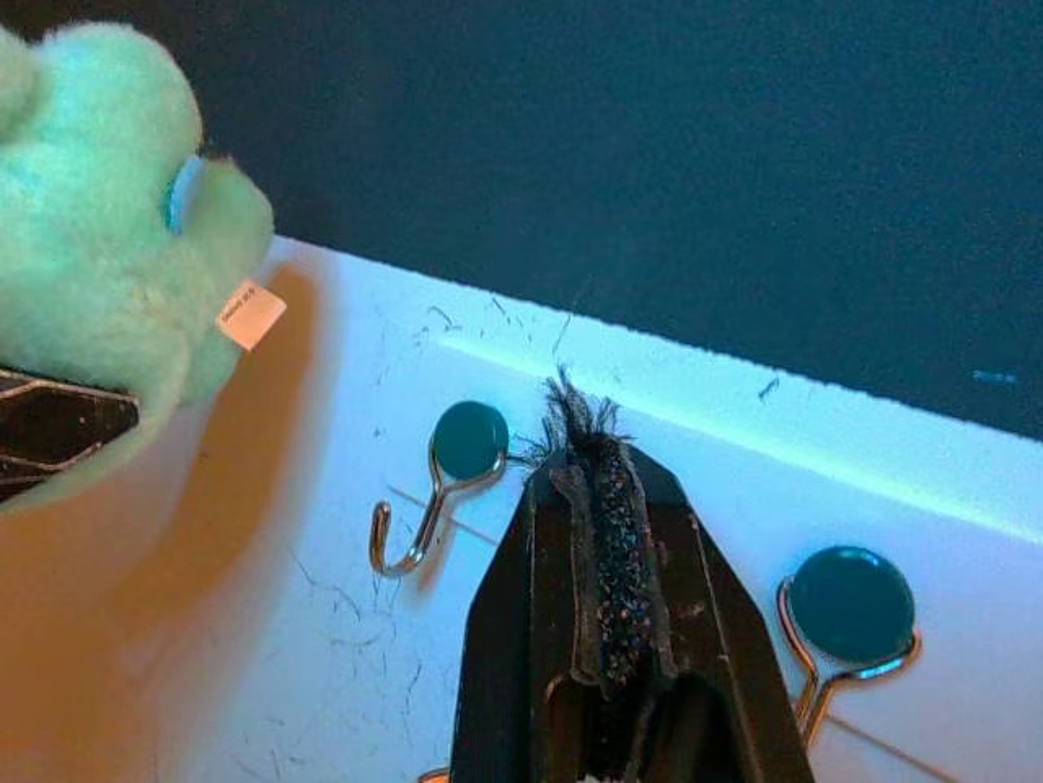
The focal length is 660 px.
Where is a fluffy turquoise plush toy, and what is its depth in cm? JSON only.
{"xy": [118, 284], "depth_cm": 12.4}
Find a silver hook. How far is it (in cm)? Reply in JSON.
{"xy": [382, 513], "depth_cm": 16.5}
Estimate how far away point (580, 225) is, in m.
0.151
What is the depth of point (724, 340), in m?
0.133
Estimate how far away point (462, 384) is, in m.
0.159
